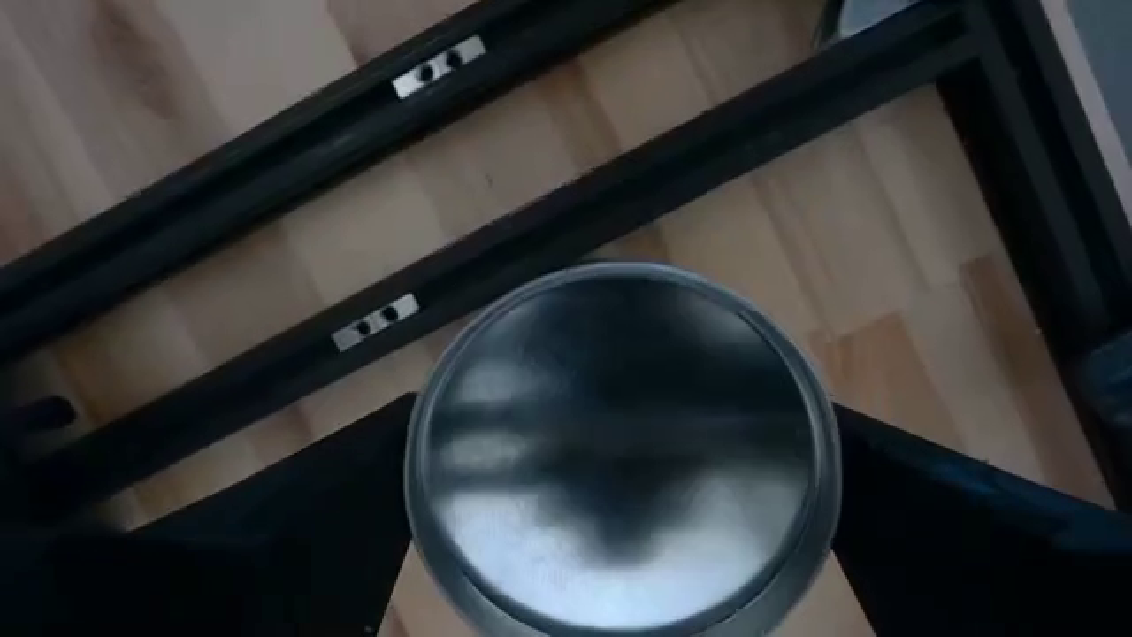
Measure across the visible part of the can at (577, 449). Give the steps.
True size ≈ 6.7 cm
Endpoints: (405, 449), (841, 449)
Apparent size = 841 − 405 = 436 px
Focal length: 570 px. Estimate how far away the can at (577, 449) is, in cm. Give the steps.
Distance = focal length × true size ÷ apparent size = 570 × 6.7 ÷ 436 = 8.8 cm
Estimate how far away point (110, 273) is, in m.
0.170
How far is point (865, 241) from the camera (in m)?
0.178
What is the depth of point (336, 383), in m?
0.189
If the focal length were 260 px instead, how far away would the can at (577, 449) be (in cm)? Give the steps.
Distance = focal length × true size ÷ apparent size = 260 × 6.7 ÷ 436 = 4.0 cm
